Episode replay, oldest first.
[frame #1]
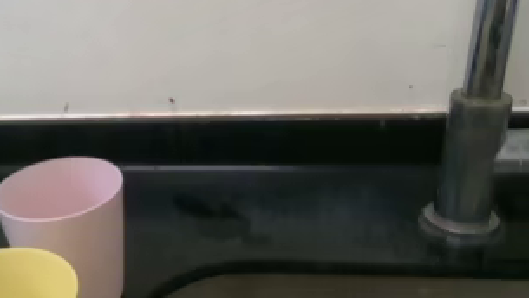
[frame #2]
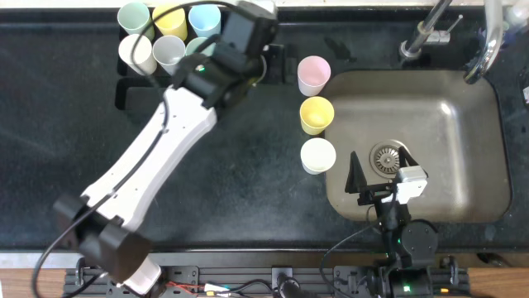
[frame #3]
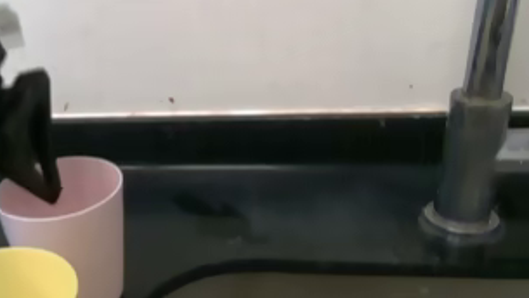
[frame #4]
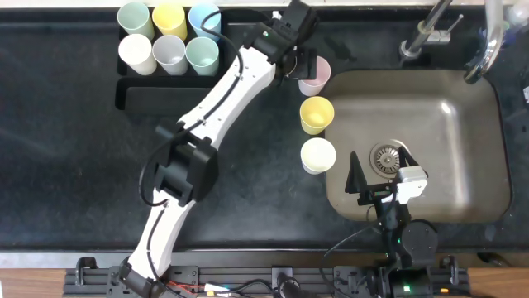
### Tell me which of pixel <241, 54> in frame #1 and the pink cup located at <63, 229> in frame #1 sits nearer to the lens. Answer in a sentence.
Pixel <241, 54> in frame #1 and the pink cup located at <63, 229> in frame #1 differ in depth, and the closer of them is the pink cup located at <63, 229> in frame #1.

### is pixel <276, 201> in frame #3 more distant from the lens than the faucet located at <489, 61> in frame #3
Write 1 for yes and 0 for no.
1

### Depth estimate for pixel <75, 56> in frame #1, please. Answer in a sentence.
From where the picture was taken, pixel <75, 56> in frame #1 is about 47.6 centimetres away.

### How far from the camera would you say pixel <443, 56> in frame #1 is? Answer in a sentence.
The camera is separated from pixel <443, 56> in frame #1 by 46.8 centimetres.

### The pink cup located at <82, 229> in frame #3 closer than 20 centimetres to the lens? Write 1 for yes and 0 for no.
0

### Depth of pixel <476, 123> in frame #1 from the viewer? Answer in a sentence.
Looking through the camera, pixel <476, 123> in frame #1 is about 37.3 centimetres away.

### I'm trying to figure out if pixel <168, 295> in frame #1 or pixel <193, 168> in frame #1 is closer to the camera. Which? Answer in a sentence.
The nearer to the camera, of pixel <168, 295> in frame #1 and pixel <193, 168> in frame #1, is pixel <168, 295> in frame #1.

